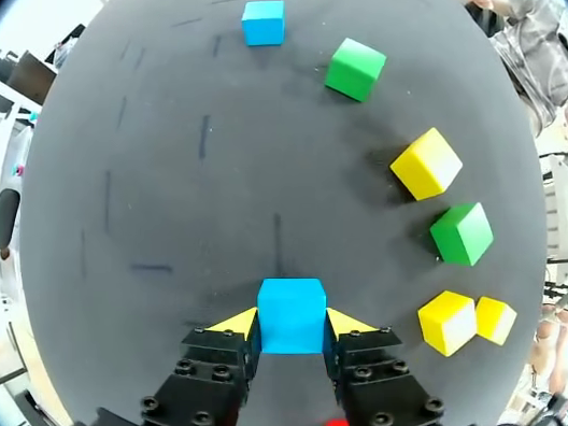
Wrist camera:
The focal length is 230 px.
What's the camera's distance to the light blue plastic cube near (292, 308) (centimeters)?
About 9.5 centimeters from the camera.
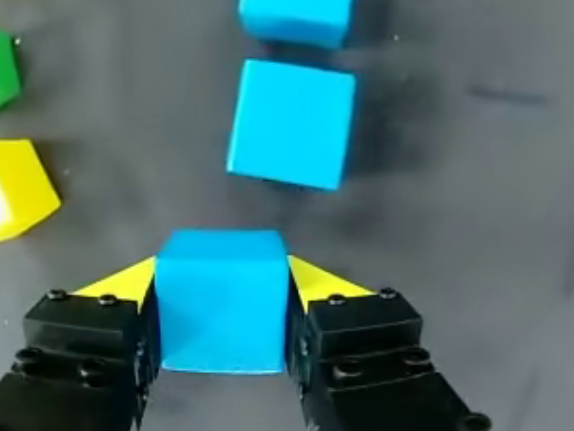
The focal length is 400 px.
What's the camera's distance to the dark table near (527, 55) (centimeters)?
About 11.6 centimeters from the camera.
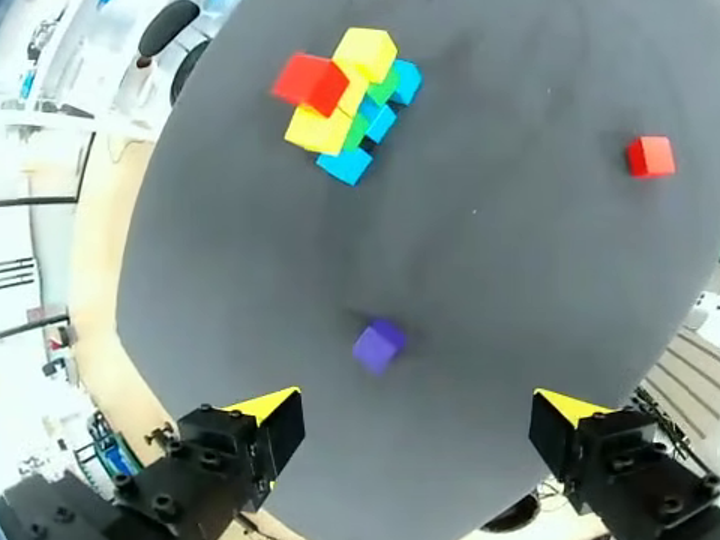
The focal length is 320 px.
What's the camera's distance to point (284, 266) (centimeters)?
About 31.3 centimeters from the camera.
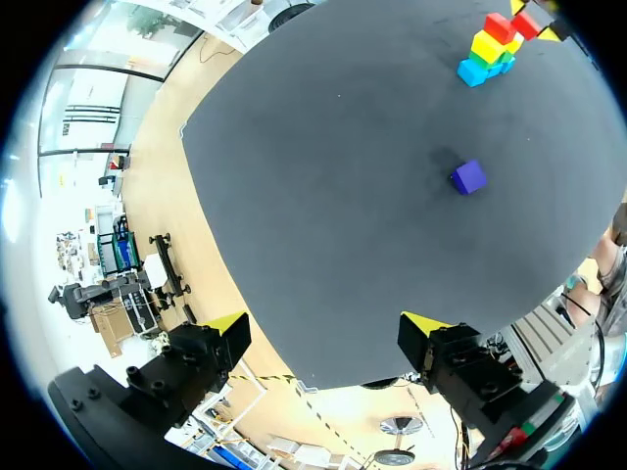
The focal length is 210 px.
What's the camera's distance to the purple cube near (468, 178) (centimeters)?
About 17.4 centimeters from the camera.
